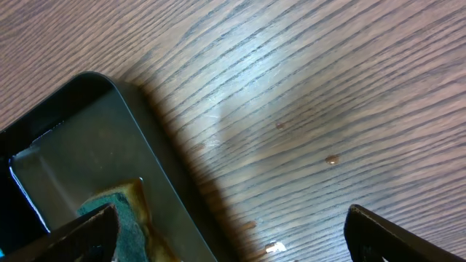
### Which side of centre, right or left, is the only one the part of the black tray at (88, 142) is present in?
left

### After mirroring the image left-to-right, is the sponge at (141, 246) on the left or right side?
right

